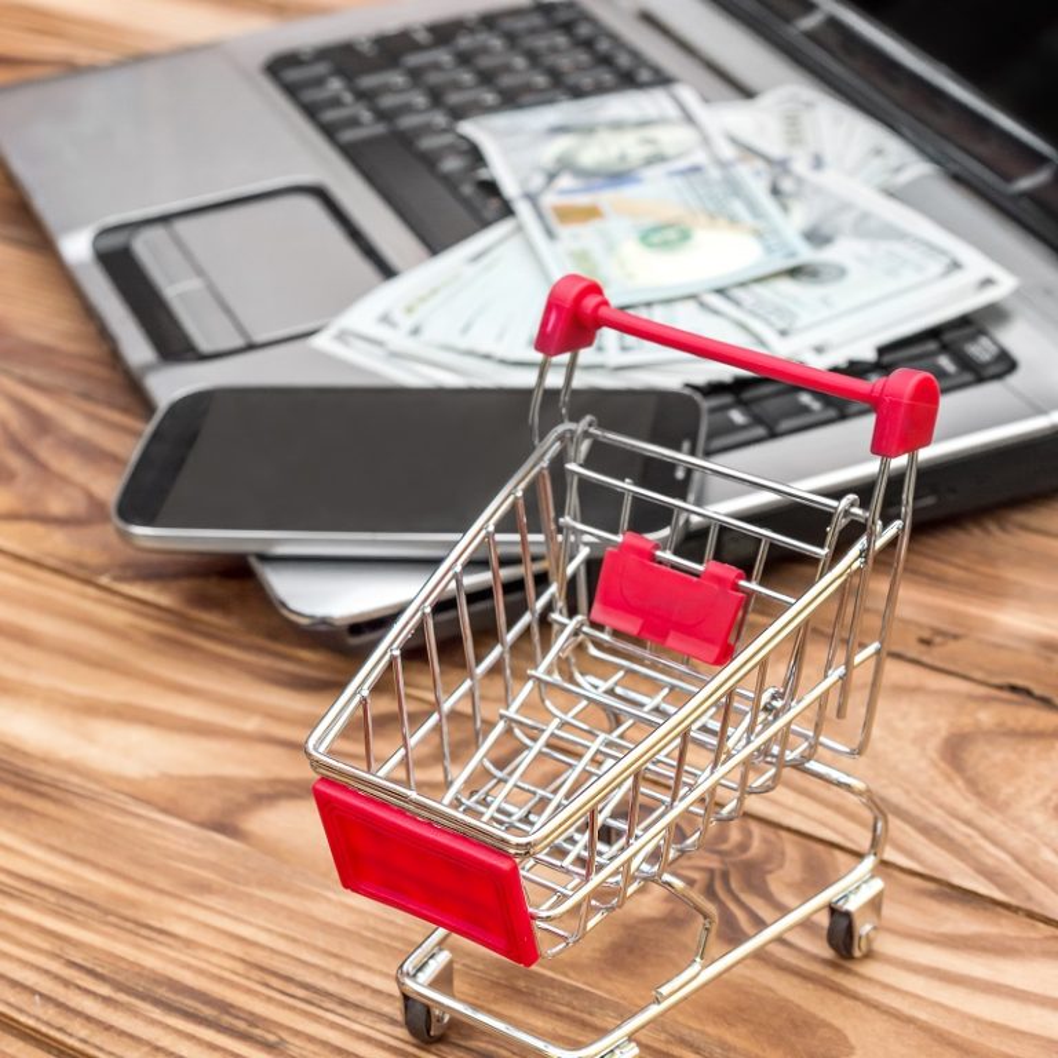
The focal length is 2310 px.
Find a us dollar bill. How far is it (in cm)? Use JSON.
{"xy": [635, 193], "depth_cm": 55.7}
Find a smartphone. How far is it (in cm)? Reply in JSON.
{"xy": [353, 466], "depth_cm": 47.3}
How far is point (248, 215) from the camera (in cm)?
56.8
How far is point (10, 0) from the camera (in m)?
0.71
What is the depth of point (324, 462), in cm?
47.4
